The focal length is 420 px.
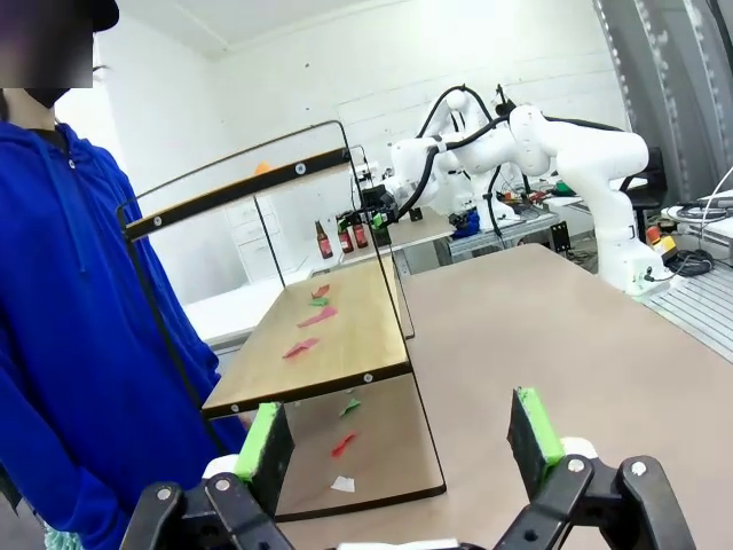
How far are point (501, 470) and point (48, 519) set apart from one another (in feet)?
1.805

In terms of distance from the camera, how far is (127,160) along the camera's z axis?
1823 millimetres

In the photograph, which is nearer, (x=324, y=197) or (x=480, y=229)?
(x=480, y=229)

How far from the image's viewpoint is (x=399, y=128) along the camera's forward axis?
3421mm

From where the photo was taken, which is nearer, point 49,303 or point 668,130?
point 49,303

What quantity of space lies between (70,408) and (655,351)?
781mm

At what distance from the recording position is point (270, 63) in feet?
10.454

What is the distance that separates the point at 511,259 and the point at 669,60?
2954mm

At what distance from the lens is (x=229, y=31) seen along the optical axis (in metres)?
2.823

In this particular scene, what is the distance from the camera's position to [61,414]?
406 millimetres

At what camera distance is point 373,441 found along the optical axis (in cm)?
50.4

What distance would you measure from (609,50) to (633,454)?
4176 mm

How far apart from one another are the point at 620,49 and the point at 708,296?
336.2 centimetres

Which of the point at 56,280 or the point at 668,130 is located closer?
the point at 56,280

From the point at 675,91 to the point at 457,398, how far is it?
11.384 ft

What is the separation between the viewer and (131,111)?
74.85 inches

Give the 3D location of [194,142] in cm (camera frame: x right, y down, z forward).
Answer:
(-122.4, -97.2, 260.8)

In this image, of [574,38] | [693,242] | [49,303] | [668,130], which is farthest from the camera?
[574,38]

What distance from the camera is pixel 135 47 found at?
200.3 centimetres

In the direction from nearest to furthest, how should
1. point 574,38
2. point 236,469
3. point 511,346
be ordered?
point 236,469 → point 511,346 → point 574,38

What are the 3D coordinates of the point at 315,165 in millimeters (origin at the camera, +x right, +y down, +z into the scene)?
(-41, -87, 301)

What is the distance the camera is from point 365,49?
3.198 meters

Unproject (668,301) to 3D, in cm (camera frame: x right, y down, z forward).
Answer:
(72.0, 4.7, 82.6)
